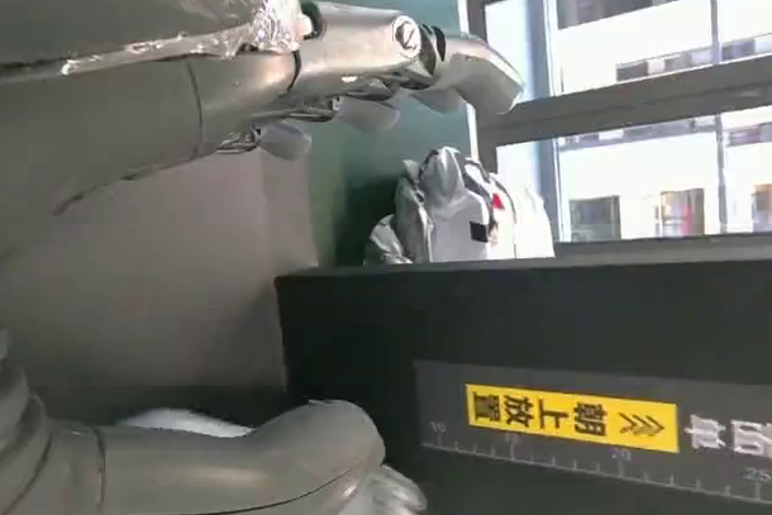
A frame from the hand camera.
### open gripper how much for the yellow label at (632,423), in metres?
The span of the yellow label at (632,423) from edge to edge is 0.022 metres.

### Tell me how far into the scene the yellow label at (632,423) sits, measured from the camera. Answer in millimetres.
The yellow label at (632,423) has a depth from the camera of 238 millimetres.

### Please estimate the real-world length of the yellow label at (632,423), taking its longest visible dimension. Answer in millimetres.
The object referred to as the yellow label at (632,423) is roughly 94 millimetres long.

